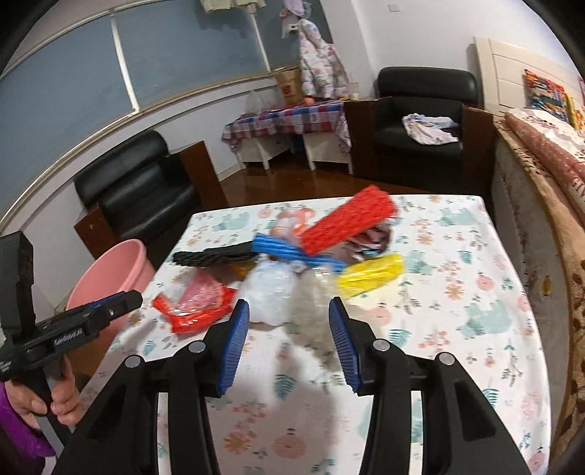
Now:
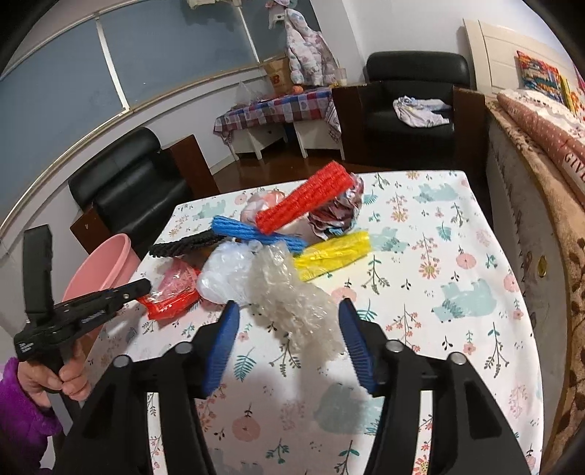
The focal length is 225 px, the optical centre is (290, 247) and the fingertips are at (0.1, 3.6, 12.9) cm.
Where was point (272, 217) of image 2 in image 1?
[319, 239]
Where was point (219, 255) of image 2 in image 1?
[261, 274]
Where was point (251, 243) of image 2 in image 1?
[292, 263]
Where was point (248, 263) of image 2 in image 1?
[289, 283]
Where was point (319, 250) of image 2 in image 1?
[357, 271]
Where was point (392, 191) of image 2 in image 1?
[416, 214]
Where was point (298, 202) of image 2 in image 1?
[346, 226]
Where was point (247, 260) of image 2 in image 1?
[289, 280]
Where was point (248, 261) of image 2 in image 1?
[289, 281]
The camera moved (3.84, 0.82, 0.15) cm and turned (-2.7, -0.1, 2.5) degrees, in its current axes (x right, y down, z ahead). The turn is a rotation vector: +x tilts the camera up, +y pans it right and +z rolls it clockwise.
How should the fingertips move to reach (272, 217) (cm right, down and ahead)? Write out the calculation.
In image 1: (319, 239)
Lens distortion: small
With the camera's turn undone = (319, 239) rotated by (2.7, 0.1, -2.5) degrees = (319, 227)
Shift in x = 319 − 272 = 47 px
Pixels from centre = 319 − 290 = 29 px
Depth = (focal length × move right − pixels from centre × move ahead) / shift = (225 × 3.84 − 29 × 0.15) / 47 = (864 − 4.35) / 47 = 859.65 / 47 = 18.3 cm
Right of the camera = (x − centre x) × depth / focal length = (272 − 290) × 18.3 / 225 = -1.5 cm
Down from the camera = (y − centre y) × depth / focal length = (217 − 247) × 18.3 / 225 = -2.4 cm
From the fingertips = (right, down, depth) − fingertips = (-1.5, -2.4, 18.3) − (0.1, 3.6, 12.9) = (-1.6, -6.0, 5.4) cm
Between the fingers? no
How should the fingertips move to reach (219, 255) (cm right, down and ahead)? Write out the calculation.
In image 1: (261, 274)
Lens distortion: small
With the camera's turn undone = (261, 274) rotated by (2.7, 0.1, -2.5) degrees = (263, 265)
Shift in x = 263 − 219 = 44 px
Pixels from centre = 263 − 290 = -27 px
Depth = (focal length × move right − pixels from centre × move ahead) / shift = (225 × 3.84 − (-27) × 0.15) / 44 = (864 − (-4.05)) / 44 = 868.05 / 44 = 19.7 cm
Right of the camera ≈ -6.4 cm
Down from the camera ≈ 0.8 cm
From the fingertips = (right, down, depth) − fingertips = (-6.4, 0.8, 19.7) − (0.1, 3.6, 12.9) = (-6.5, -2.8, 6.8) cm
Between the fingers? no
